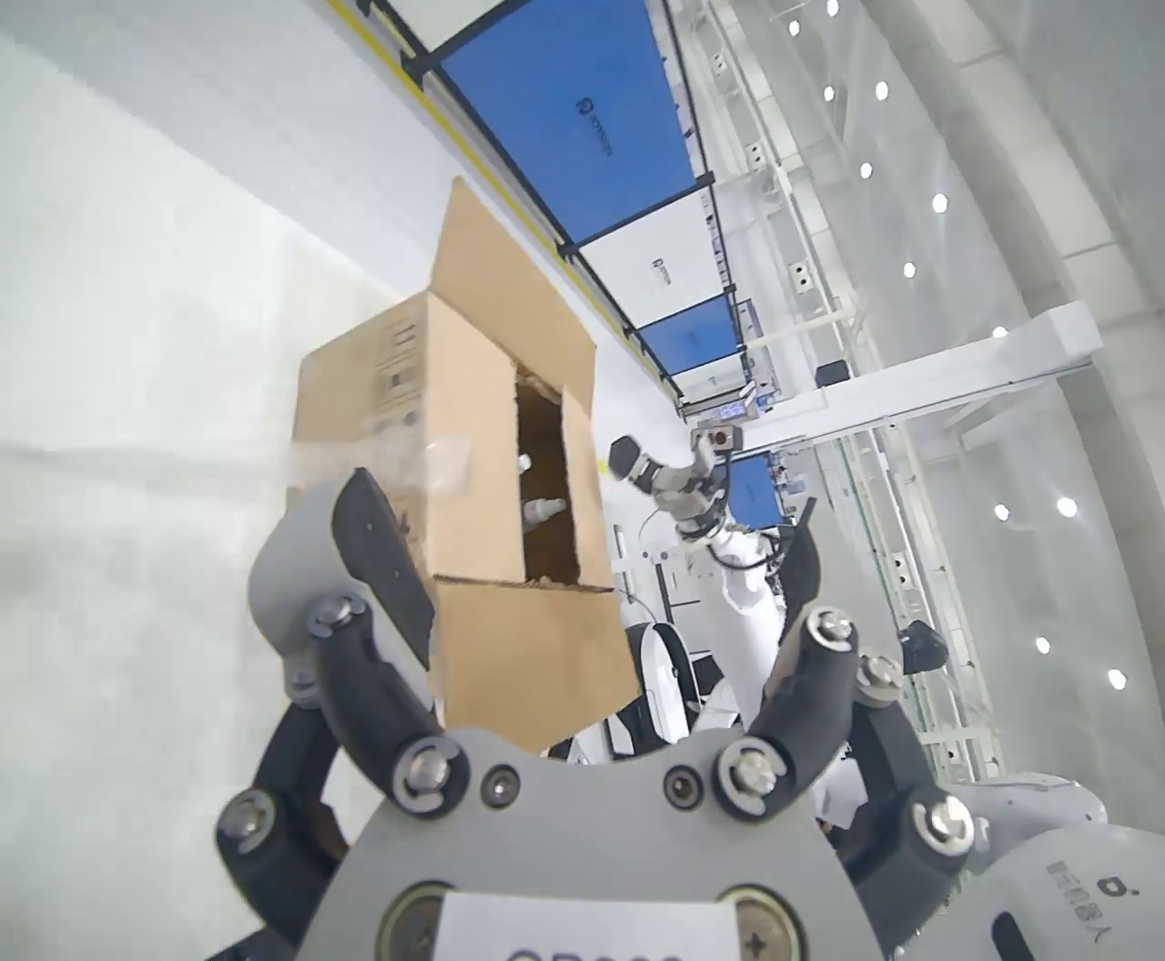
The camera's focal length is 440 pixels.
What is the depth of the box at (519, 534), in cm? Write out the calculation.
True size ≈ 41.9 cm
Edge pixels: (397, 306), (614, 710)
Size in the image = √((614 − 397)² + (710 − 306)²) = 459 px
Depth = focal length × true size ÷ size in the image = 440 × 41.9 ÷ 459 = 40.2 cm
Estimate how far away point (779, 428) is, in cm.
755.0
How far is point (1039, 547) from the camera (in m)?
6.79
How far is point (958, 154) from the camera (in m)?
6.27
